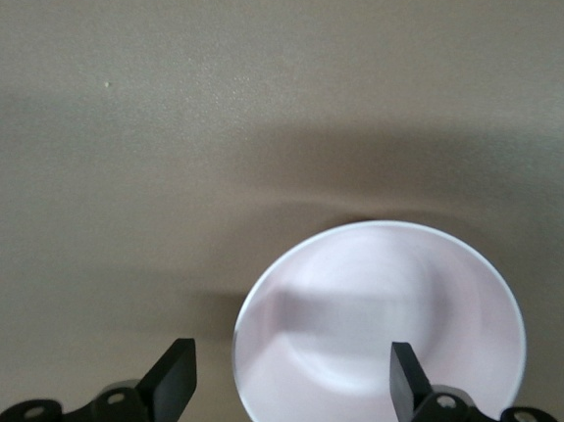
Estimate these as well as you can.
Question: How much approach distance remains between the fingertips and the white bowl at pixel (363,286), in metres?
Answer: 0.023 m.

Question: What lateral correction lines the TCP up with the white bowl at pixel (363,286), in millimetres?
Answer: Right 33 mm.

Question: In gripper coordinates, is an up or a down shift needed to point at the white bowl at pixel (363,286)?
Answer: Up.

